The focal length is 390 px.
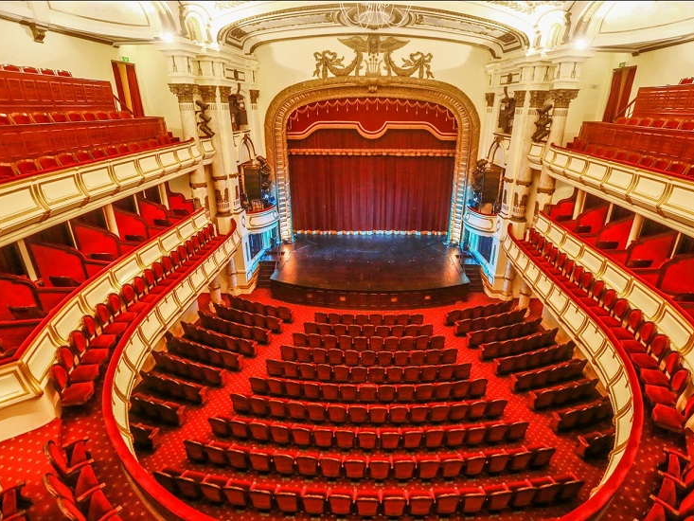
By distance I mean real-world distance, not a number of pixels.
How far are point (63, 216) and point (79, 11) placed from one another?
255 cm

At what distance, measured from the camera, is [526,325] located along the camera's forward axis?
7950 millimetres

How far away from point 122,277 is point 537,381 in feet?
22.6

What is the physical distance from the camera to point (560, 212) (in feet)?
29.2

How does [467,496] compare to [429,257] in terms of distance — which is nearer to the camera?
[467,496]

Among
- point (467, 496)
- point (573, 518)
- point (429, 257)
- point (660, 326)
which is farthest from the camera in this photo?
point (429, 257)

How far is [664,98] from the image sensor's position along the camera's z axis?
774 centimetres

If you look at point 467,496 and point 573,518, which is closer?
point 573,518

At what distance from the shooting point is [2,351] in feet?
14.0

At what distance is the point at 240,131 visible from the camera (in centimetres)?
1100

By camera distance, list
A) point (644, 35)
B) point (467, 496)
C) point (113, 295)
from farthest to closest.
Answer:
point (644, 35) → point (113, 295) → point (467, 496)

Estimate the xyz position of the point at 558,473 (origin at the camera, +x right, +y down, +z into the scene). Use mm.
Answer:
(2706, 2719, 4899)

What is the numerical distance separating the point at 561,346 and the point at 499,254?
3.98 metres

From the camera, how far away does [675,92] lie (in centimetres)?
744

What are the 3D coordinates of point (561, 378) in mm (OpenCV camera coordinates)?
(3674, 2012, 6533)

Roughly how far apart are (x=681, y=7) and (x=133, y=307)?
7667mm

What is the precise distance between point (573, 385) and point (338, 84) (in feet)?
31.9

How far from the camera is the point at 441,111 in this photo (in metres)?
12.0

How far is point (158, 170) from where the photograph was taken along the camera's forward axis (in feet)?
24.9

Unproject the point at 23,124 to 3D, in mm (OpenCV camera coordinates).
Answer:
(-4508, -1897, 5680)

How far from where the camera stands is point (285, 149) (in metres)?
12.4

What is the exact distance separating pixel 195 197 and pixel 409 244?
22.0 feet

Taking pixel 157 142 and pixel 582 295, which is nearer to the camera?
pixel 582 295
